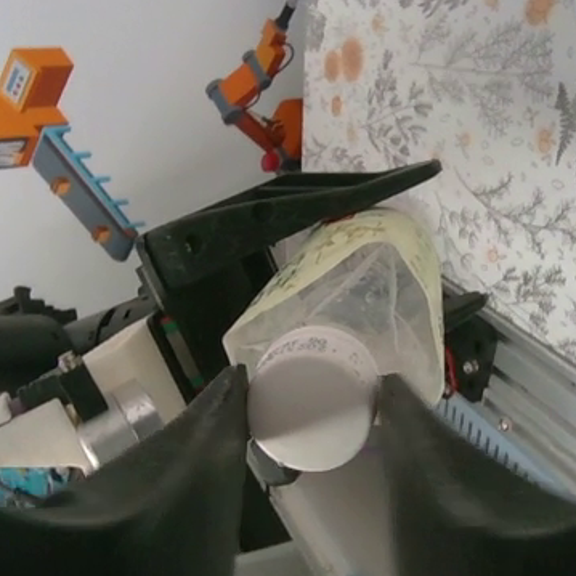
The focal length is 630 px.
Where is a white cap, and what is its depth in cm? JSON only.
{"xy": [315, 381], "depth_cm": 13.7}
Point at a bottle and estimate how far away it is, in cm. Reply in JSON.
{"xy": [347, 316], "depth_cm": 16.7}
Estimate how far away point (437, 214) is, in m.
0.521
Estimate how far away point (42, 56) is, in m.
0.626
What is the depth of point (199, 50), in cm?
69.4
